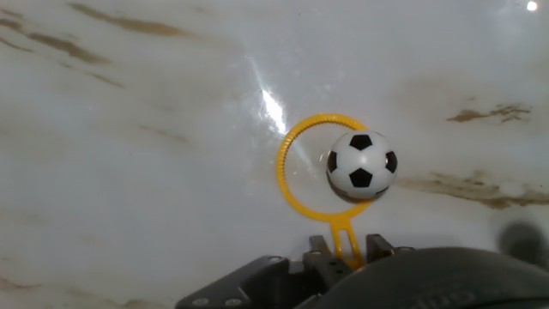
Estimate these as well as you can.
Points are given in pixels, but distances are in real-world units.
(1) Judging from the image, how far is the spot at [359, 147] from the spot at [431, 182]?
Solution: About 57 millimeters.
(2) Please compare the spot at [359, 147] and the spot at [431, 182] and say which is nearer to the camera.
Solution: The spot at [359, 147] is closest.
(3) What's the distance from my viewpoint to the spot at [184, 17]?
Solution: Around 226 millimeters.
(4) How far is the spot at [260, 57] from where the picture was taken?
Solution: 223 millimeters from the camera.
(5) Tell me the distance from the viewpoint to the spot at [14, 131].
Solution: The camera is 222 millimeters from the spot at [14, 131].
(6) i need the depth for the spot at [64, 79]
Solution: Looks like 224 millimeters.
